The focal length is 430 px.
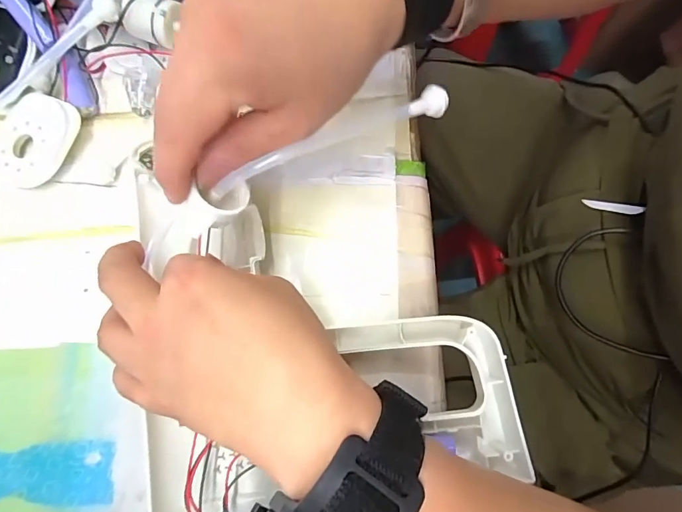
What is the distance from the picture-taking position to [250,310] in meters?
0.168

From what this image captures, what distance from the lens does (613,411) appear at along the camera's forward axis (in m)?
0.323

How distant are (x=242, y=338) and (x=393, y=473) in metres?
0.072

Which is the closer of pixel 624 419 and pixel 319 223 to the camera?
pixel 319 223

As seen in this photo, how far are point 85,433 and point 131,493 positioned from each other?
42 mm

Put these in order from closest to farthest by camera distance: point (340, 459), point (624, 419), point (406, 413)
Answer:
point (340, 459) → point (406, 413) → point (624, 419)

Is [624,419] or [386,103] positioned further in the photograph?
[624,419]

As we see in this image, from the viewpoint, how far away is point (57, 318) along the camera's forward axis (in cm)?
25.7

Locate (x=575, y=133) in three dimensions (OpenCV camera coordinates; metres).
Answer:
(0.221, -0.115, 0.389)

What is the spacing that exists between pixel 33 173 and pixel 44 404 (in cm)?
13.3

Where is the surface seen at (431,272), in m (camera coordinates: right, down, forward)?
(0.055, 0.010, 0.255)

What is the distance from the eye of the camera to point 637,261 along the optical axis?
273 mm

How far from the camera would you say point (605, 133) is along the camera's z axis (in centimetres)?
31.9

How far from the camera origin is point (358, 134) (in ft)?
0.886

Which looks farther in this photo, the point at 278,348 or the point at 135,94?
the point at 135,94

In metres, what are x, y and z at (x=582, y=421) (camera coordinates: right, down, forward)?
(0.211, 0.144, 0.361)

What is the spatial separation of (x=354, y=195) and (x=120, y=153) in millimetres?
149

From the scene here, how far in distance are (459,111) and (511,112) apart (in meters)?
0.081

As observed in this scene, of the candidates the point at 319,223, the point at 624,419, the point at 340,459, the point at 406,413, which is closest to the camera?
the point at 340,459

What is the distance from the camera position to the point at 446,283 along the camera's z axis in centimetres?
96.9

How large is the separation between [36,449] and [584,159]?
407 mm

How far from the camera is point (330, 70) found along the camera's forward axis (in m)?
0.169

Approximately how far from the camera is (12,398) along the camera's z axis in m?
0.249
